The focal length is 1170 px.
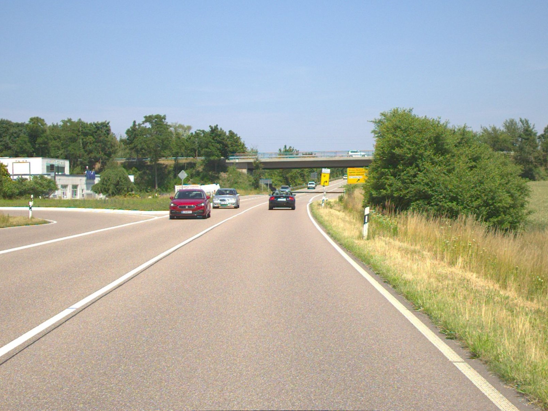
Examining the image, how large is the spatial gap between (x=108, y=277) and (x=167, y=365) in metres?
9.27

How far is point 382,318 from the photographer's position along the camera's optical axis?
13650 millimetres

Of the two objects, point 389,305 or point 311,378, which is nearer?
point 311,378

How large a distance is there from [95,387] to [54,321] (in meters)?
4.20

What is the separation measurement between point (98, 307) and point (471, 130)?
45.9 m

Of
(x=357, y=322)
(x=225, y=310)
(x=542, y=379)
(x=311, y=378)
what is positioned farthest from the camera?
(x=225, y=310)

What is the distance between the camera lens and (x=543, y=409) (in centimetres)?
803

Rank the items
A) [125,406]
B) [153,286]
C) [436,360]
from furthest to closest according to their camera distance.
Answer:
1. [153,286]
2. [436,360]
3. [125,406]

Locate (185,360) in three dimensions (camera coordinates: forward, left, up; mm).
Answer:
(10249, 776, -1343)

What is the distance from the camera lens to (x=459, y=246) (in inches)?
1060

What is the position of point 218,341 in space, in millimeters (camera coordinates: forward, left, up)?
(11479, 541, -1320)

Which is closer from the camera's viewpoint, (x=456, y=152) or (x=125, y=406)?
(x=125, y=406)

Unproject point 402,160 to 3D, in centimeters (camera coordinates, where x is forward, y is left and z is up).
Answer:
(5573, -610, 213)

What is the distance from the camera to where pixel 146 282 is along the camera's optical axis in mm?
18448

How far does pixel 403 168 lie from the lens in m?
55.2

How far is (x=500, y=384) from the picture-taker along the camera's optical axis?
910cm

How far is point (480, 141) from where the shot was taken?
191 ft

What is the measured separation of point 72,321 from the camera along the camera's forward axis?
42.9 ft

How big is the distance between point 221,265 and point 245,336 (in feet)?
34.1

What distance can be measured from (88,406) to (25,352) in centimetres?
279

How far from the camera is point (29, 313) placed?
13863 millimetres

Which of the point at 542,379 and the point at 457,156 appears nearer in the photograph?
the point at 542,379

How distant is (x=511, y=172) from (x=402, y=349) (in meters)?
44.3
